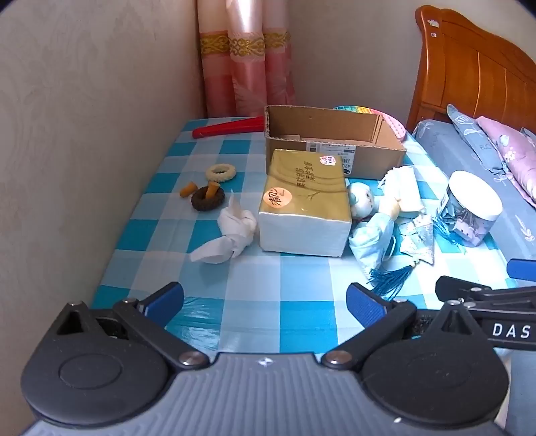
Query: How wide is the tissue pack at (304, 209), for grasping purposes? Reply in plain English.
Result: The span of the tissue pack at (304, 209) from edge to edge is 3.6 inches.
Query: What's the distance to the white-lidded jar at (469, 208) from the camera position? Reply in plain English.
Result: The range from the camera to the white-lidded jar at (469, 208) is 9.8 inches.
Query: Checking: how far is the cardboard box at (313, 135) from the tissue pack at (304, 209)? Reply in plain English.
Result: As the crow flies, the cardboard box at (313, 135) to the tissue pack at (304, 209) is 10.9 inches.
